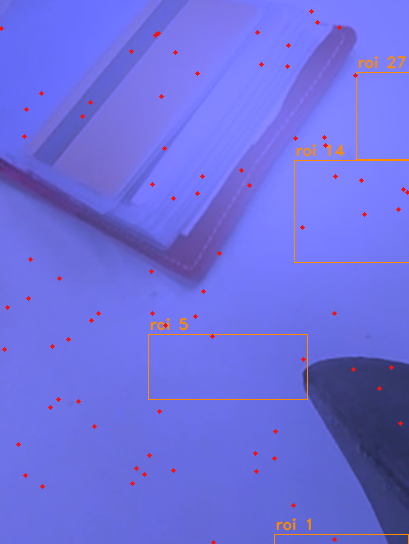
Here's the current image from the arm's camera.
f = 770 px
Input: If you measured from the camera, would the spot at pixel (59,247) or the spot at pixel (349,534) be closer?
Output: The spot at pixel (349,534)
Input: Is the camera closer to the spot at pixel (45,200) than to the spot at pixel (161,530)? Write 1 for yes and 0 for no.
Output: 0
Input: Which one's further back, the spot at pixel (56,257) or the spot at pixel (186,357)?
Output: The spot at pixel (56,257)
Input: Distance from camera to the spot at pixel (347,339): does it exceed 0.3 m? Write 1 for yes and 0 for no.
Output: 0
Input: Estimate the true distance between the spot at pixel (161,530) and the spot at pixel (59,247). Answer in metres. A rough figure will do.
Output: 0.10 m
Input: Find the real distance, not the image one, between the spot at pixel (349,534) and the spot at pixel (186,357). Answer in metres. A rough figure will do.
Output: 0.07 m
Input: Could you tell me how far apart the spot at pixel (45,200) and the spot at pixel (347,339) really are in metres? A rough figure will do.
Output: 0.13 m
